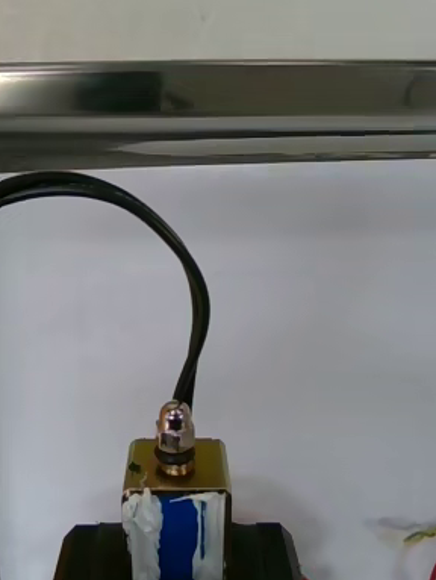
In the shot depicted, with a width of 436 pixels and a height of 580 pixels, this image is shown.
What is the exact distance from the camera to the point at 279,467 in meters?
0.197

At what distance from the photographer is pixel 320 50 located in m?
0.161

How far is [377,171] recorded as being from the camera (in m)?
0.172

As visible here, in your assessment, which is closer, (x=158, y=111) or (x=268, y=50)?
(x=158, y=111)

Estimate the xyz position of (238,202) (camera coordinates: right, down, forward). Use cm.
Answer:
(0.6, -2.5, 16.8)

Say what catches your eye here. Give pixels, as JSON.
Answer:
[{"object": "black cable", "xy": [138, 206]}]

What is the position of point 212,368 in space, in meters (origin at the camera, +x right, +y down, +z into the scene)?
(-0.002, 0.024, 0.182)

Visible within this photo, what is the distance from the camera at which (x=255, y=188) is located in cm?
16.8

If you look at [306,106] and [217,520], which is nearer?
[217,520]

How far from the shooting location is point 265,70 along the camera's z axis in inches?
5.13

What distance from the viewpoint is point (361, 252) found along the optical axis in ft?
0.587

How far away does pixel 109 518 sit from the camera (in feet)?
0.631

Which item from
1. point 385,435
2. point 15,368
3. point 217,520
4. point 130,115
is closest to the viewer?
point 217,520

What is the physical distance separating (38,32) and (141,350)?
0.092 meters

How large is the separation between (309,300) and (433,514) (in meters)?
0.094

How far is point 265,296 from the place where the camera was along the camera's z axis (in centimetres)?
17.8

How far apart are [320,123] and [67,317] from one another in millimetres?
87

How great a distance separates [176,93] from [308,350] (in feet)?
0.302
